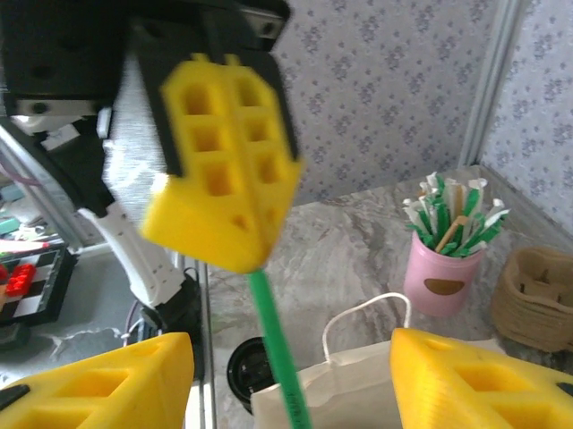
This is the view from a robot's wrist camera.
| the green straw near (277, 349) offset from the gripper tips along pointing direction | 24 mm |
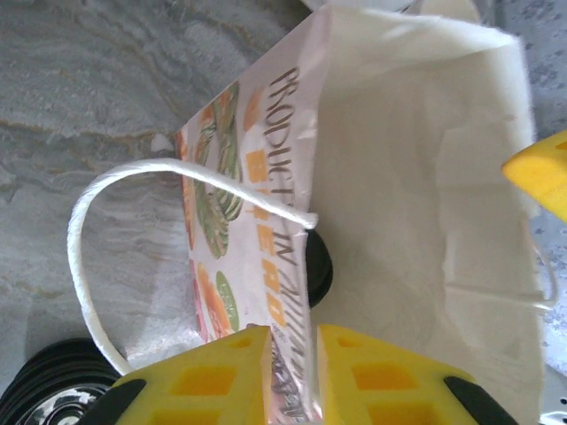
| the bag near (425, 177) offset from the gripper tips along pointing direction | 138 mm |
